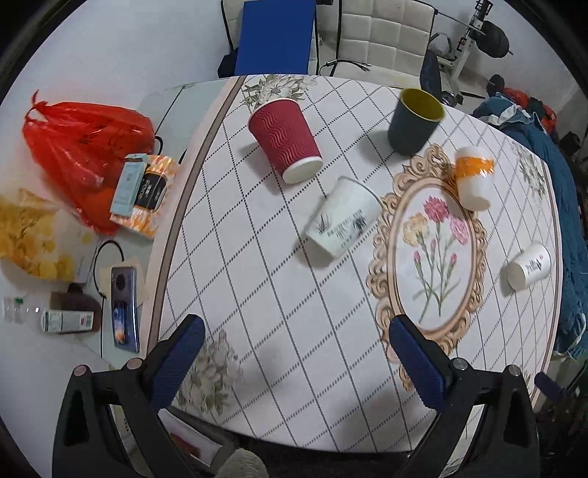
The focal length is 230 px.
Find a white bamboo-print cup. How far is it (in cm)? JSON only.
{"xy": [341, 222], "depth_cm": 25.8}
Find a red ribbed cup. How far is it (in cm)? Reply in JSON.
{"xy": [284, 140], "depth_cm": 27.7}
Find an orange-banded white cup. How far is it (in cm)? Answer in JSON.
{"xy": [473, 178], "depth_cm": 25.2}
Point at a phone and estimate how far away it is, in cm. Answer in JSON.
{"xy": [125, 305], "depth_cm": 31.8}
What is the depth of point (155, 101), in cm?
43.0
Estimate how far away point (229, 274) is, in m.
0.320
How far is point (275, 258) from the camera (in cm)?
31.8
